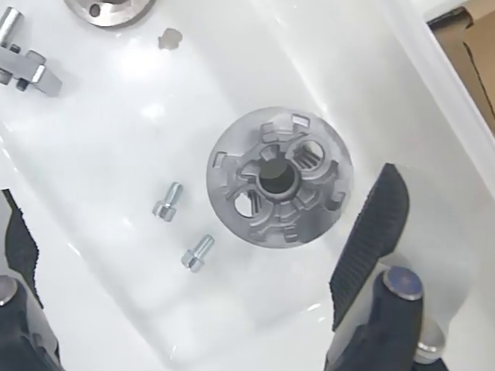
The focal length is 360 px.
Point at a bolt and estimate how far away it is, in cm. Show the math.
Pixel: (164, 210)
Endpoints: (160, 217), (179, 183)
Span in the image = √((179 − 160)² + (217 − 183)²) = 39 px
Real span ≈ 2.3 cm
Distance from the camera = focal length × real span ÷ span in the image = 360 × 2.3 ÷ 39 = 21.2 cm
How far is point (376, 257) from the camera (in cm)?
8.3
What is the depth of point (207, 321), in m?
0.223
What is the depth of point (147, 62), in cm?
20.2
